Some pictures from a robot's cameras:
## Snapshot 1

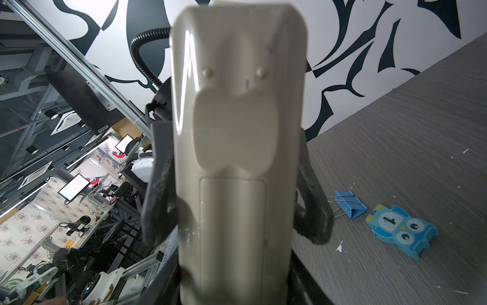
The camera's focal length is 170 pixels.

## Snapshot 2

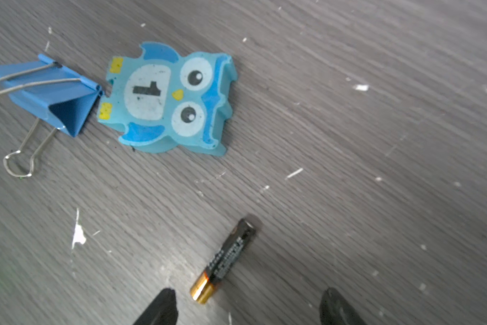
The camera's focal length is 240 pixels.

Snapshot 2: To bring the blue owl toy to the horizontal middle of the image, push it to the right.
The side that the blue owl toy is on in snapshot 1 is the right.
